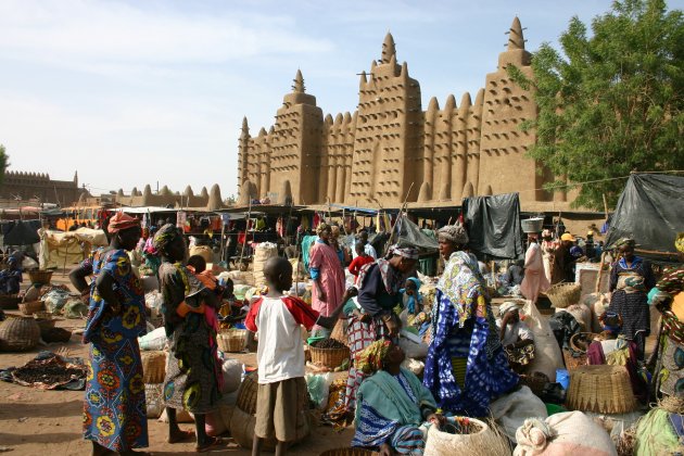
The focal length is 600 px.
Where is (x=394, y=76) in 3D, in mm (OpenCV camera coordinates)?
(2763, -7947, 31625)

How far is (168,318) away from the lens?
4141 millimetres

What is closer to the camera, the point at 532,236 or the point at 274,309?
the point at 274,309

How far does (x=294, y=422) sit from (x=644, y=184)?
6.96 m

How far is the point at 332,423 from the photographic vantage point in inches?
196

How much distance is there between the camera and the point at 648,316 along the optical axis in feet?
18.4

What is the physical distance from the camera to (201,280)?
13.8 feet

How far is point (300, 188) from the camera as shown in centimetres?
3703

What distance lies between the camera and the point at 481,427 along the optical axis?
3.67 m

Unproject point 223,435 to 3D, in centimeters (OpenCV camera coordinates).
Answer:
(-93, 163, 471)

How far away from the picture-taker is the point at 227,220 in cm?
2055

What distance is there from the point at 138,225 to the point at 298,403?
1680 millimetres

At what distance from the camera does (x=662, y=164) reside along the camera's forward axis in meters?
15.2

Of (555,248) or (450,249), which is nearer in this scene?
(450,249)

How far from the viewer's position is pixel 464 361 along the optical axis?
160 inches

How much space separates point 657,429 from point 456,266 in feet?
5.24

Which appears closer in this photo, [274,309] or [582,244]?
[274,309]

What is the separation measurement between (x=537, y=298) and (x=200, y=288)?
20.9 feet

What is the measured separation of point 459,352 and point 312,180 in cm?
3400

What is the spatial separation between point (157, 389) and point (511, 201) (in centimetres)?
804

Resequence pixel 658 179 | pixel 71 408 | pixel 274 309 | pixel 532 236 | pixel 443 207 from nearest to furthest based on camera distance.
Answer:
pixel 274 309
pixel 71 408
pixel 658 179
pixel 532 236
pixel 443 207

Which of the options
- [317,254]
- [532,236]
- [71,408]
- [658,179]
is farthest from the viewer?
[532,236]

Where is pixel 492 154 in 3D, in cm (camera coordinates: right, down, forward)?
(644, -314, 2583)
